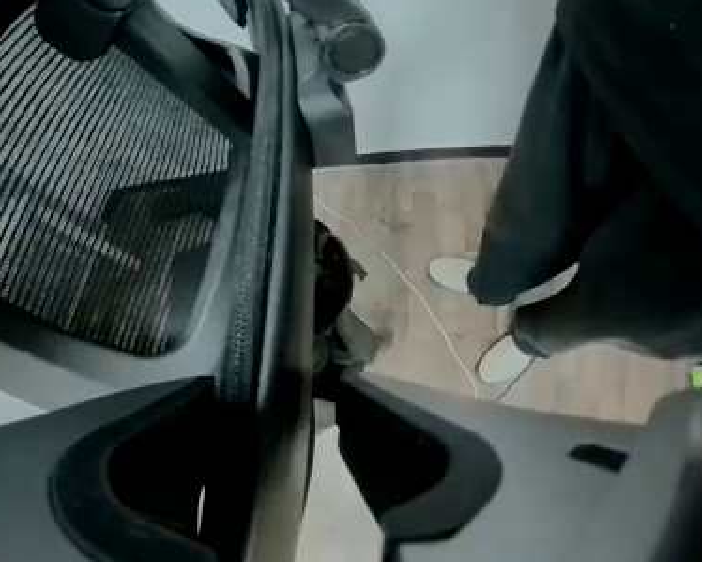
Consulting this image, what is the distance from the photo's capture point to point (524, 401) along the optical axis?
3.055 ft

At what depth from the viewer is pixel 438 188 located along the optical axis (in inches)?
47.75

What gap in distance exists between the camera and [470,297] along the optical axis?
1061mm

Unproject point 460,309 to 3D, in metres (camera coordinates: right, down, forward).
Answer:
(0.403, 0.106, 1.057)

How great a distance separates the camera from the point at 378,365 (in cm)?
104.0

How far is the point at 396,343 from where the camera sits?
1.056 metres

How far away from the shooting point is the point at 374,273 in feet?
3.769

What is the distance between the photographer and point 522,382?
949 mm

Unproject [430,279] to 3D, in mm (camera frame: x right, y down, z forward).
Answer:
(305, -5, 1104)

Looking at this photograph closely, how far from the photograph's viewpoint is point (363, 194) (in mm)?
1266

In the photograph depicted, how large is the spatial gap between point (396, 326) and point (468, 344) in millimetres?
262

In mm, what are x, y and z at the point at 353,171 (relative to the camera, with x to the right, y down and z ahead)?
(27, -520, 1312)

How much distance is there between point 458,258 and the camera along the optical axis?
1106 millimetres

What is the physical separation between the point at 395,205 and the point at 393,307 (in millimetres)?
441
